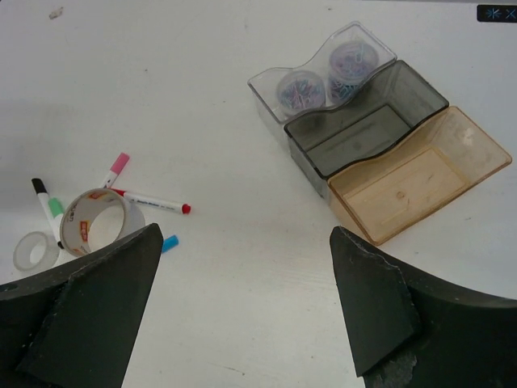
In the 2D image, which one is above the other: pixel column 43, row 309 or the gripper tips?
the gripper tips
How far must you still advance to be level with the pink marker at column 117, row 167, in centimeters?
around 22.4 cm
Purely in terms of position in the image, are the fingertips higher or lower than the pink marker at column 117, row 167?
lower
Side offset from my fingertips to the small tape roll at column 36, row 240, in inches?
left by 11.4 in
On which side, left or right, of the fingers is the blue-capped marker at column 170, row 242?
left
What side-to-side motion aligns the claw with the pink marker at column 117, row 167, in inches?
left by 7.5 in
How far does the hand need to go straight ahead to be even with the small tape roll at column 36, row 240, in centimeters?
around 13.5 cm
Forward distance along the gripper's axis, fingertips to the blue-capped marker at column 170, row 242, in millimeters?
around 117 mm
